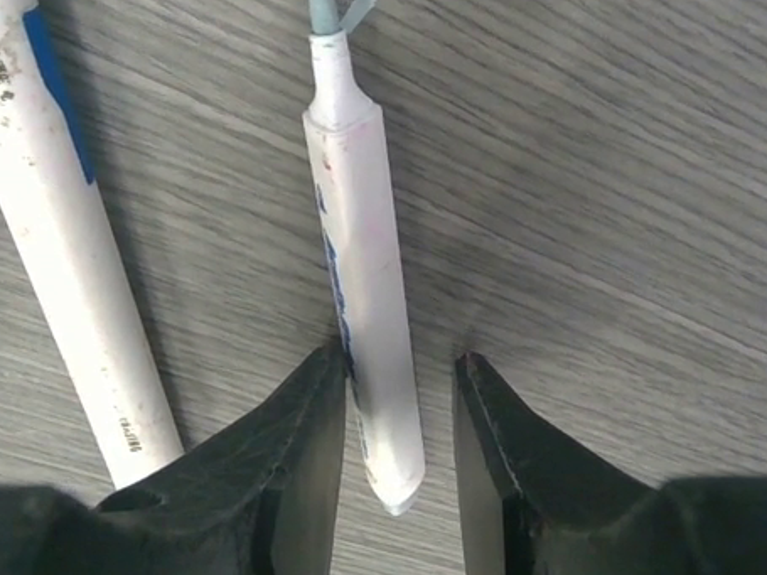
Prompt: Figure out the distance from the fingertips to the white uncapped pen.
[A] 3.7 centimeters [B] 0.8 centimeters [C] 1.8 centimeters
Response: A

